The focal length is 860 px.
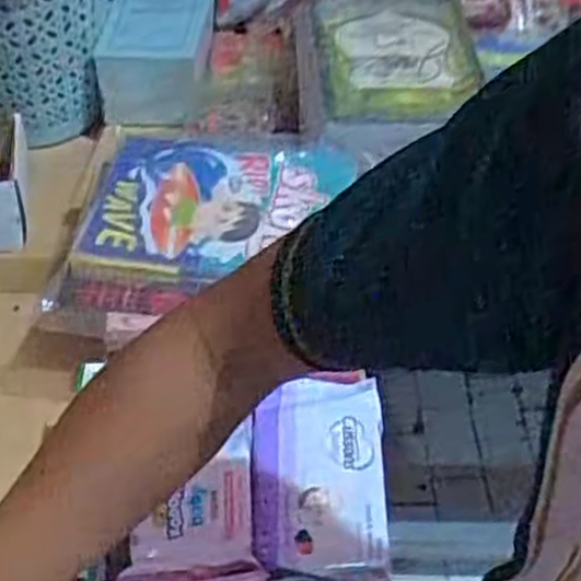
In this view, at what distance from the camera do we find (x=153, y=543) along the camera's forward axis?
577 millimetres

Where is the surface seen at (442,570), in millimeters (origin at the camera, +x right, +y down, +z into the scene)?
(246, 455, 1390)

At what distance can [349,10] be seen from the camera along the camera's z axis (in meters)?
0.93

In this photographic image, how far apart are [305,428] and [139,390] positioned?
0.23 meters

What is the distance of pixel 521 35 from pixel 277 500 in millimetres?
616

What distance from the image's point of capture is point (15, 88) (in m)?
0.90

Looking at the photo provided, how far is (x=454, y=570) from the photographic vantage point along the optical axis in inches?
54.98

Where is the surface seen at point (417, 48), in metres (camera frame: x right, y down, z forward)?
(0.114, -0.222, 0.891)

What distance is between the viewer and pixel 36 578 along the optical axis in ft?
1.49

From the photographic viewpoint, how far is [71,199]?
882mm

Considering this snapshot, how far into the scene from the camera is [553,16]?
1036mm

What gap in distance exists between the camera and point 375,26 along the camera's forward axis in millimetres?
902

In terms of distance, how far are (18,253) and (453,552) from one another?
89.8 centimetres

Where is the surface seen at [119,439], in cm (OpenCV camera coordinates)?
(-9.1, 7.9, 44.6)

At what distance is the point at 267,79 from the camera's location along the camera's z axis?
96.8 centimetres
